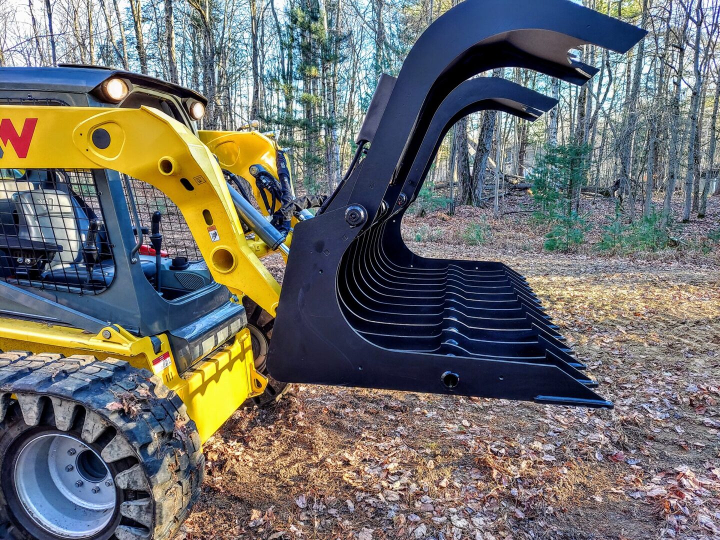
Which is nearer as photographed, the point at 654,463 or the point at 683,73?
the point at 654,463

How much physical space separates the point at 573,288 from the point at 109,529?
6.93 meters

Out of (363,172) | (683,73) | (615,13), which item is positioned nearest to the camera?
(363,172)

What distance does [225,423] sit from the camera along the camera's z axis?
146 inches

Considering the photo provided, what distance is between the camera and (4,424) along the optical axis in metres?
2.10

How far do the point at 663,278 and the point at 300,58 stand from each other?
47.1ft

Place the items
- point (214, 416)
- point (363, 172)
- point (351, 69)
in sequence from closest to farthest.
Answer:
point (363, 172) < point (214, 416) < point (351, 69)

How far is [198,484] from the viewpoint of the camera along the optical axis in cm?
219

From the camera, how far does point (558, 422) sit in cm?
367

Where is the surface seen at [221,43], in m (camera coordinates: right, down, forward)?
(-5.65, -9.21, 18.67)

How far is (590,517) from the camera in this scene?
267cm

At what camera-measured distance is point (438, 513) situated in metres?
2.72

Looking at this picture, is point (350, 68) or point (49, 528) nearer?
point (49, 528)

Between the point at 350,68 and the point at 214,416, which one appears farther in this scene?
the point at 350,68

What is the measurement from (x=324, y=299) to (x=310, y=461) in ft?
5.33

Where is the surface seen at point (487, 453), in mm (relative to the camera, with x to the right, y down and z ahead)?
(911, 1311, 3281)

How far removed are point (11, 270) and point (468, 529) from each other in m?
2.93

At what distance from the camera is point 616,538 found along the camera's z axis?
8.28ft

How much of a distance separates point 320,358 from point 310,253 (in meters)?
0.49

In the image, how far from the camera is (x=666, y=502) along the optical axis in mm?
2748

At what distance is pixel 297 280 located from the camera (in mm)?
2133

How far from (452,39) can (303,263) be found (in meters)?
1.14

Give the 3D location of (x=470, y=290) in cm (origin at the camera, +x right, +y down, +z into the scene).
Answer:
(80, 15, 333)
